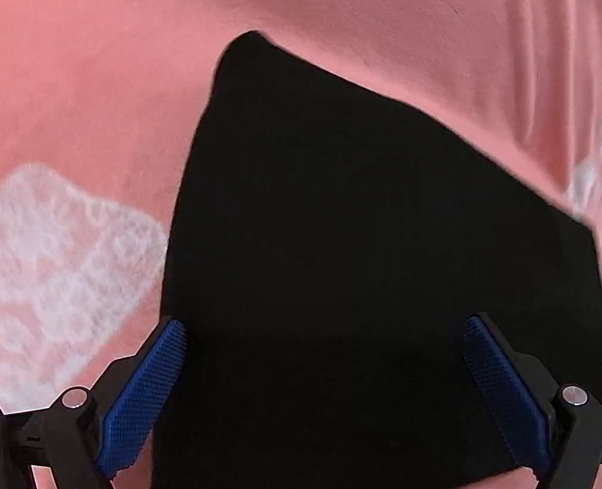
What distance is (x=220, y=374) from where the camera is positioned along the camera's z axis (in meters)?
0.132

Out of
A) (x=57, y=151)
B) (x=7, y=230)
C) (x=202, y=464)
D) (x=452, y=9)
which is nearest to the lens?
(x=202, y=464)

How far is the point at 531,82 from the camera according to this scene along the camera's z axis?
0.376 meters

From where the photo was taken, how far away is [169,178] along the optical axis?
18.6cm

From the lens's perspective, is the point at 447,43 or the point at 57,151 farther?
the point at 447,43

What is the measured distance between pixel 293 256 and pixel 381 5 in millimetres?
294

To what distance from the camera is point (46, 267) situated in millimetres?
143

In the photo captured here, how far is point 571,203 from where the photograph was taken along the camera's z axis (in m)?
0.494

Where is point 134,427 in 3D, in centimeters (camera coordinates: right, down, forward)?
(-4.2, 4.6, 7.7)

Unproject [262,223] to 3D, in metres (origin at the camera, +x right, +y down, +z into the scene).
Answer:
(-0.017, -0.009, 0.162)

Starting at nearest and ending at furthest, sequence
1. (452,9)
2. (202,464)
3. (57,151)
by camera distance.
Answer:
(202,464), (57,151), (452,9)

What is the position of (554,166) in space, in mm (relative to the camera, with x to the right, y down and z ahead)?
(388, -115, 460)

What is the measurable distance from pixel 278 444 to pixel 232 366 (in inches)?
1.38

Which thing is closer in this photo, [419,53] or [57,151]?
[57,151]

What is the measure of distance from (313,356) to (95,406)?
0.297 feet

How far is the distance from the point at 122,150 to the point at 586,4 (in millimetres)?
589

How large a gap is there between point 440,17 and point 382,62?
85 millimetres

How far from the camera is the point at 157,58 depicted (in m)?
0.236

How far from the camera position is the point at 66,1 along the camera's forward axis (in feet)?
0.710

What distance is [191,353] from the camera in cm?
13.1

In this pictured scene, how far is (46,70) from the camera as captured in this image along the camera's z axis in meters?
0.182

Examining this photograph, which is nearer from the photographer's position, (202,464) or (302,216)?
(202,464)

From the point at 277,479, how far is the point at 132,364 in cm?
7.5
